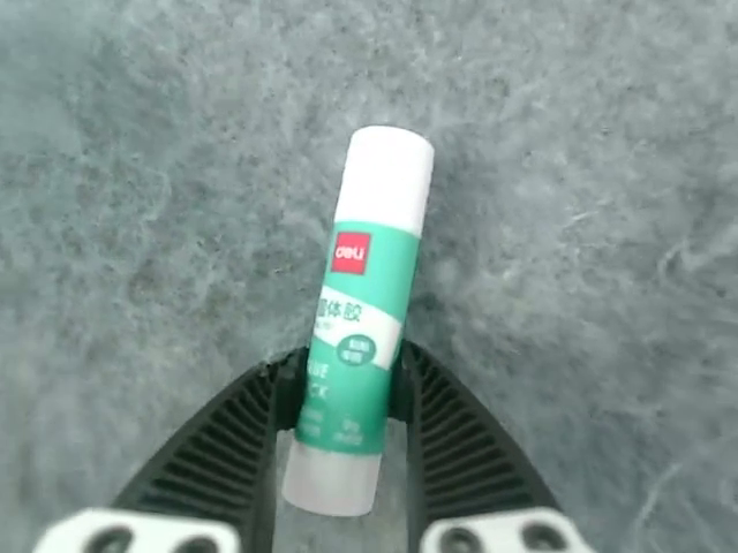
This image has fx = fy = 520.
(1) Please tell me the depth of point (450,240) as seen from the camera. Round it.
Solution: Approximately 6 in.
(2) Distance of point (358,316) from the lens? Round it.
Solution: Approximately 5 in.
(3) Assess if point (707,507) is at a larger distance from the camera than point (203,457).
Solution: Yes.
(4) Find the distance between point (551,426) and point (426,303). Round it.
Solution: Approximately 2 in.
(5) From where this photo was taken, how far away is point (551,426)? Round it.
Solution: Approximately 5 in.
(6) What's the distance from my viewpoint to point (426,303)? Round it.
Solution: Approximately 6 in.
